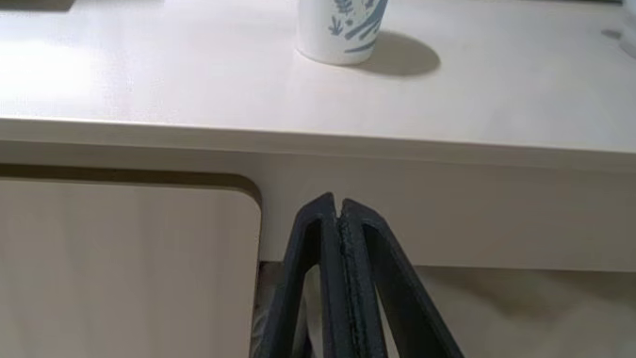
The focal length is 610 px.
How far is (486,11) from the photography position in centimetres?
53.6

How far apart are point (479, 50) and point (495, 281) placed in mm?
316

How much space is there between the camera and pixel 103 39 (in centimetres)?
41.0

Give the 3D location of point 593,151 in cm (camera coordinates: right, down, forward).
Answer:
(16.1, -1.5, 37.3)

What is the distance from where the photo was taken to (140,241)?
14.61 inches

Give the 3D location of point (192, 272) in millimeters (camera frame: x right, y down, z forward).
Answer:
(-80, 60, 390)

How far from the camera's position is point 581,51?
49.2 cm

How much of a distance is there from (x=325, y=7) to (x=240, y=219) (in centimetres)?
14.2

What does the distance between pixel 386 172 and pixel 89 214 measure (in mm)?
177

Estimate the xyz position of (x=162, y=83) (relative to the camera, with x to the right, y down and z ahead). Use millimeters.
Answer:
(-92, -56, 370)

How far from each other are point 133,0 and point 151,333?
245 mm

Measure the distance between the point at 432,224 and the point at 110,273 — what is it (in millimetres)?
208

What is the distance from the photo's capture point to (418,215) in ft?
1.289

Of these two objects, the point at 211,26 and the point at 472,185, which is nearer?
the point at 472,185

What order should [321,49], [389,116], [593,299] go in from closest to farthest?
1. [389,116]
2. [321,49]
3. [593,299]

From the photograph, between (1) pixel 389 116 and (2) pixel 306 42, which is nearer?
(1) pixel 389 116

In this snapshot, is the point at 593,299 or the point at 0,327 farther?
the point at 593,299

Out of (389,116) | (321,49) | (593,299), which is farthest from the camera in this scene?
(593,299)

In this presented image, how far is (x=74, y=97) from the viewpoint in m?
0.346

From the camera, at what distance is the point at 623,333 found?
66.6cm

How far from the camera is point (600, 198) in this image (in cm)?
39.6

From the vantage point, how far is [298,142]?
1.142ft

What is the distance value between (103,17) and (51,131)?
0.457 ft
